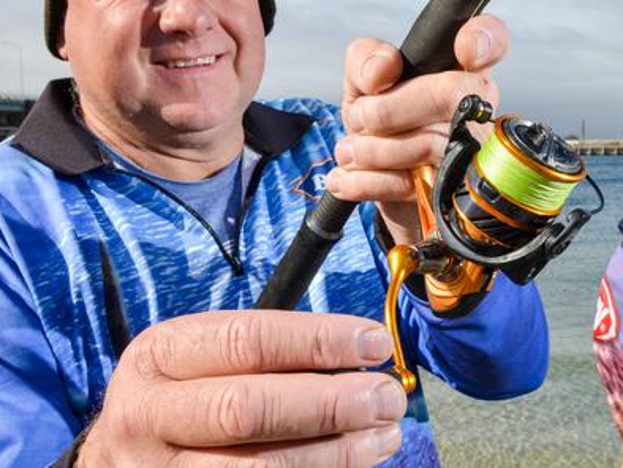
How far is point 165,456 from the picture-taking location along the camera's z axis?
108 centimetres

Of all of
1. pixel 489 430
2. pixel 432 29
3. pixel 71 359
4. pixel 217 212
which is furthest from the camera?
pixel 489 430

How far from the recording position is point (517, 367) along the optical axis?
2.01 m

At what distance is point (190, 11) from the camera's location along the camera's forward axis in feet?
6.68

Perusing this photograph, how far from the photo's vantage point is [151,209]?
206 cm

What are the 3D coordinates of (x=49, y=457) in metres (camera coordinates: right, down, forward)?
(-0.53, 0.45, 1.65)

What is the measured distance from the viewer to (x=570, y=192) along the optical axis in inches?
52.8

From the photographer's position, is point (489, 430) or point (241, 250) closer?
point (241, 250)

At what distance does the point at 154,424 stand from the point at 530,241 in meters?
0.72

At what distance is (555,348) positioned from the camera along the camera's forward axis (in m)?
10.5

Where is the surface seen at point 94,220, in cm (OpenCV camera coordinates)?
(-53, -3, 199)

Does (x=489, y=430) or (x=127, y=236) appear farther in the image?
(x=489, y=430)

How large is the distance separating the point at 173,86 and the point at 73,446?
42.1 inches

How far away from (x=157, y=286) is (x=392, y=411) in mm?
1058

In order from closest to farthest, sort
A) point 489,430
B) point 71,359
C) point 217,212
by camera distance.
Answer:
point 71,359, point 217,212, point 489,430

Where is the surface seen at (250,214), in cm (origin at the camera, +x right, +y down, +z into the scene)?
(-17, -6, 219)

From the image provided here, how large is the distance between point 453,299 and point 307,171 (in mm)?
784

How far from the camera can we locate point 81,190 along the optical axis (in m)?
2.02

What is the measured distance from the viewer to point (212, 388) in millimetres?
1013

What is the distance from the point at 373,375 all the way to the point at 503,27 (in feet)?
2.73

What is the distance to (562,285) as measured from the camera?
15699 millimetres

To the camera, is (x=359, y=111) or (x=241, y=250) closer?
(x=359, y=111)

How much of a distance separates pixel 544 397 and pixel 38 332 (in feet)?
24.5
